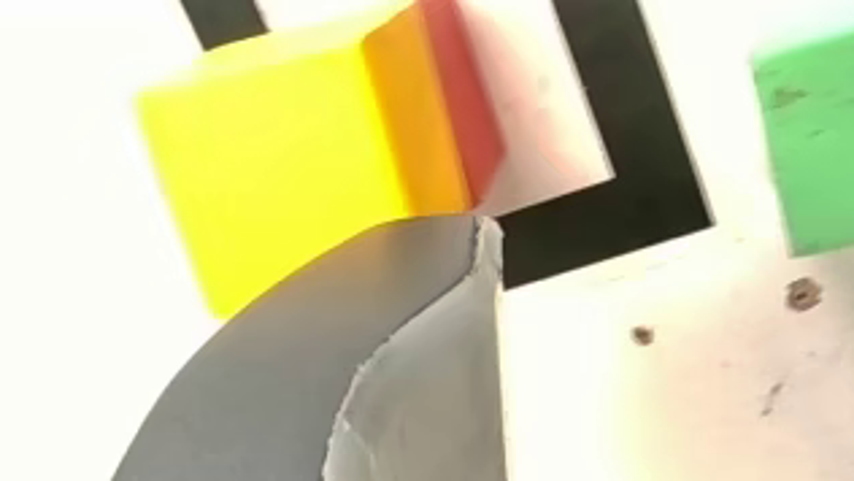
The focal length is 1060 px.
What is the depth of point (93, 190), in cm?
26.4
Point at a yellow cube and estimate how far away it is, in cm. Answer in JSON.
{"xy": [306, 136], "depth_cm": 16.2}
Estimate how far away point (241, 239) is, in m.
0.17
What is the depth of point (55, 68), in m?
0.25
